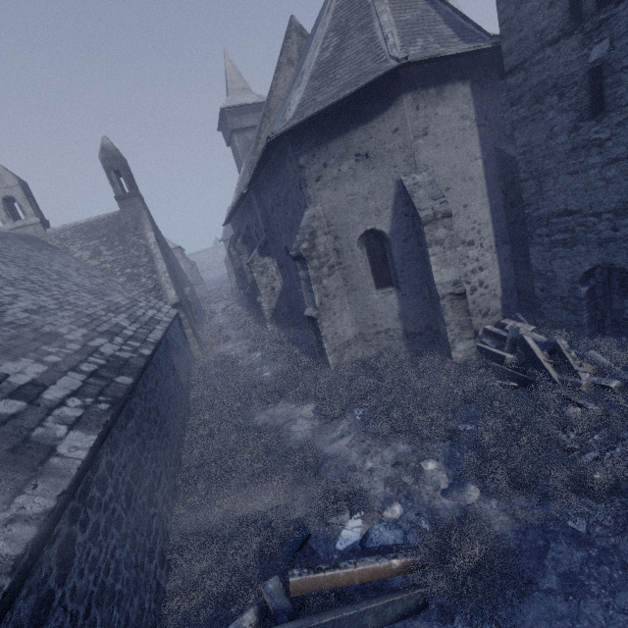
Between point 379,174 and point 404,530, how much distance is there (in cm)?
778

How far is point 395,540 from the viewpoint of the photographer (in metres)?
4.48

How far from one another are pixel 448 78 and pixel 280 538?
1030cm

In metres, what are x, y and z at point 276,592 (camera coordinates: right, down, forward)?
(-0.46, 3.38, 3.81)

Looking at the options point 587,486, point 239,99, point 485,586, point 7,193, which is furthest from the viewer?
point 239,99

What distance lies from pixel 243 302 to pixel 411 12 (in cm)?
2139

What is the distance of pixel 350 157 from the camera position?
847 centimetres

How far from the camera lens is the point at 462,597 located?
3547 millimetres

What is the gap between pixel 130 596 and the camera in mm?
3785

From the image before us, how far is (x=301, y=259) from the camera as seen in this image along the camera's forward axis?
922cm

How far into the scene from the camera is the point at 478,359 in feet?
25.6

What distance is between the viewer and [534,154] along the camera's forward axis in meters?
7.30

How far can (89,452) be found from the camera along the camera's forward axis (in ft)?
12.2

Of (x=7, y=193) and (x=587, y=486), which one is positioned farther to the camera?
(x=7, y=193)

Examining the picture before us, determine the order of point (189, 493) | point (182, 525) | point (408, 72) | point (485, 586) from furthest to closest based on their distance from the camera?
point (408, 72) > point (189, 493) > point (182, 525) > point (485, 586)

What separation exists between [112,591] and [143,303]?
11447 mm

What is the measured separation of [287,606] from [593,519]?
3.98 meters

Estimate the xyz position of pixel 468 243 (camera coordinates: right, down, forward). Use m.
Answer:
(4.23, -1.92, 8.60)

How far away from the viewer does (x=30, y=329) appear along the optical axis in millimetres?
6234

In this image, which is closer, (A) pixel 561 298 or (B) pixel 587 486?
(B) pixel 587 486

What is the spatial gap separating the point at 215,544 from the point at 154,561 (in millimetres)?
857

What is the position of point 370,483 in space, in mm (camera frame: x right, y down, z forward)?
(1009, 3028, 5617)

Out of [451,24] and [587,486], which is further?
[451,24]
